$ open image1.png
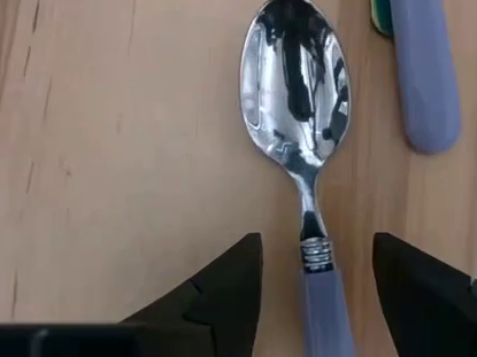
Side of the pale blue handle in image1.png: right.
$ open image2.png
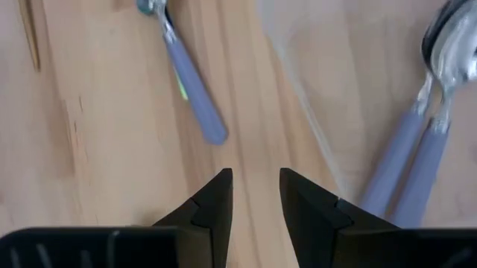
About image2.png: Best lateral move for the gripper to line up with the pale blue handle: right.
